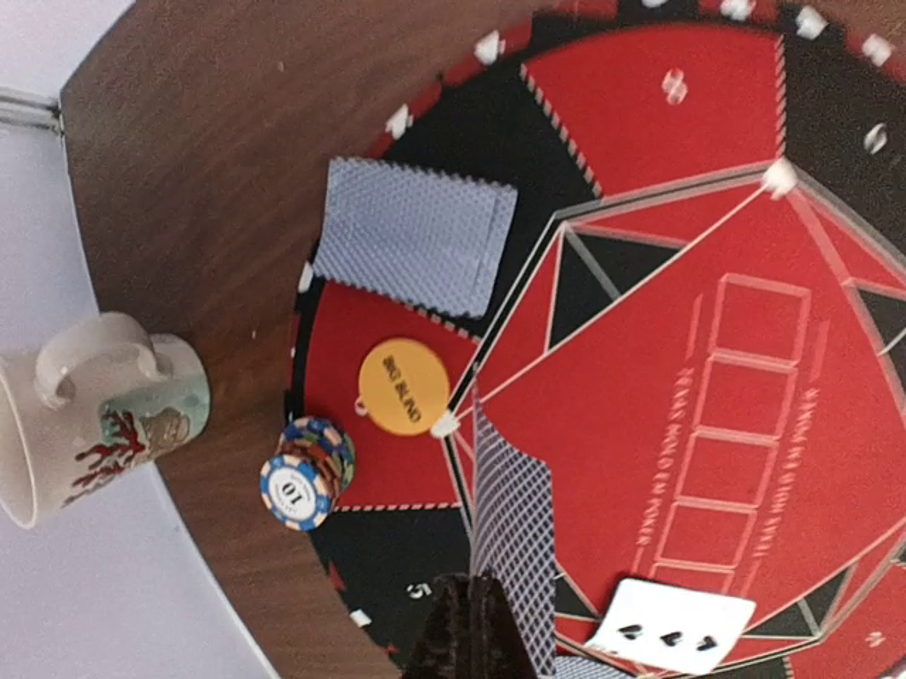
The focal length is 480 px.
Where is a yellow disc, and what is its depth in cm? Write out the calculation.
Location: (404, 382)
Edge pixels: (404, 338), (404, 434)
Span in pixels = 434 - 338 = 96 px
Actual span ≈ 4.9 cm
Depth = focal length × actual span / span in pixels = 480 × 4.9 / 96 = 24.5 cm
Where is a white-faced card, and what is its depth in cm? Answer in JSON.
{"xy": [656, 625], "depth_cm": 22.1}
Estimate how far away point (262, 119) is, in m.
0.242
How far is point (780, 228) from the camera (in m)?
0.182
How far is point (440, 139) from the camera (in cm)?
21.6
